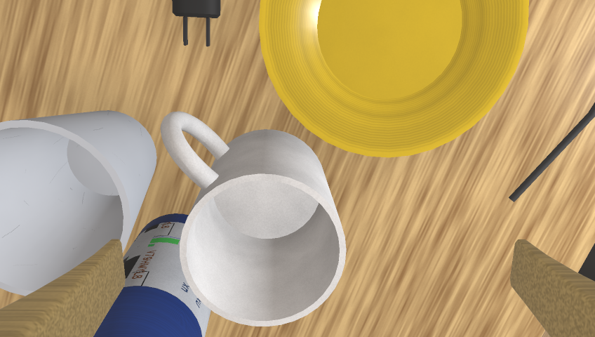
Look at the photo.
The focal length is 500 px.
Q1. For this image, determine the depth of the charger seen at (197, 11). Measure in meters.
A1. Its depth is about 0.271 meters.

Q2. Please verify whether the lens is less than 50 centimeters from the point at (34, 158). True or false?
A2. true

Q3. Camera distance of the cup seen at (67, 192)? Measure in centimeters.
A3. About 29.6 centimeters.

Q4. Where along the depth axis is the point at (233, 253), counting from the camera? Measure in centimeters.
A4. Maybe 29.1 centimeters.

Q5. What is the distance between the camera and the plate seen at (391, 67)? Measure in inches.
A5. Roughly 11.8 inches.

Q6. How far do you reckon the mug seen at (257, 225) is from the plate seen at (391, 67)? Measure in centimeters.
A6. I get 13.0 centimeters.

